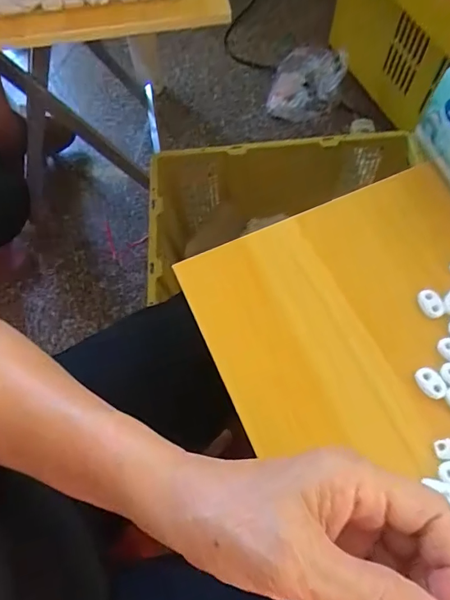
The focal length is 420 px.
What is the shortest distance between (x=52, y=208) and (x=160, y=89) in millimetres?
430

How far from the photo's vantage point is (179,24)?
485 mm

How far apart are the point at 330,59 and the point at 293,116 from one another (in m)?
0.159

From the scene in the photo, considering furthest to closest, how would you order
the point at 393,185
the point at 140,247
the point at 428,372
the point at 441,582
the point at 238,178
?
the point at 140,247 > the point at 238,178 > the point at 393,185 > the point at 428,372 > the point at 441,582

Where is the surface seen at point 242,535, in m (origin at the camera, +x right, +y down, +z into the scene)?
(0.007, 0.095, 0.170)

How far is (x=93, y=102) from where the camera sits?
3.727 feet

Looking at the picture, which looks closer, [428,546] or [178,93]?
[428,546]

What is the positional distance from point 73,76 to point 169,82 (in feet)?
0.819

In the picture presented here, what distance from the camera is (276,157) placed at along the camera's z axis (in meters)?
0.757

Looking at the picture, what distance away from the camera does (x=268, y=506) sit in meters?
0.178

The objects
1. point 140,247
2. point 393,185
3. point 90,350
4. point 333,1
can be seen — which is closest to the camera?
point 393,185

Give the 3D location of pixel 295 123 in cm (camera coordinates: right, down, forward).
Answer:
(17.4, -43.6, 104.0)

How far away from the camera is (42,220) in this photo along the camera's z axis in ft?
3.279

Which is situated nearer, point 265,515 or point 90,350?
point 265,515

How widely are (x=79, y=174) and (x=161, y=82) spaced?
340 mm

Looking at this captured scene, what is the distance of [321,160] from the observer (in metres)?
0.763

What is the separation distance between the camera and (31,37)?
46.0 centimetres

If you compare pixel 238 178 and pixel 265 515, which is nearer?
pixel 265 515

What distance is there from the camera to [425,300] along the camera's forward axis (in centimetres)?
32.0

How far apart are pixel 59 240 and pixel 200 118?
0.485 m

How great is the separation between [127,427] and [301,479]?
0.098 metres

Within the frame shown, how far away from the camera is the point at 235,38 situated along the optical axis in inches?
45.13

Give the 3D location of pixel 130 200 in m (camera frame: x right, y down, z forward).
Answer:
(-0.220, -0.231, 0.980)
